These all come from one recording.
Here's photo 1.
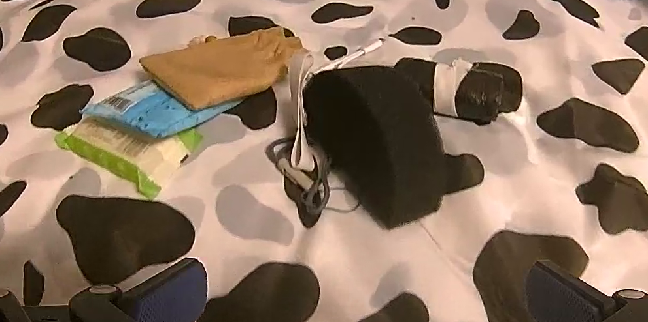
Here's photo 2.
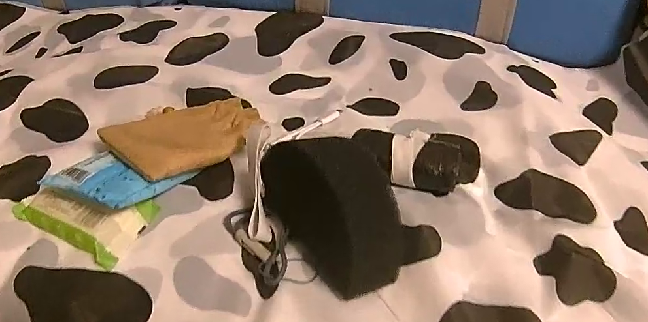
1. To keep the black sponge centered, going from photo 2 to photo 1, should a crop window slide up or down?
Up.
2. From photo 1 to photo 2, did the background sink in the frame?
Yes.
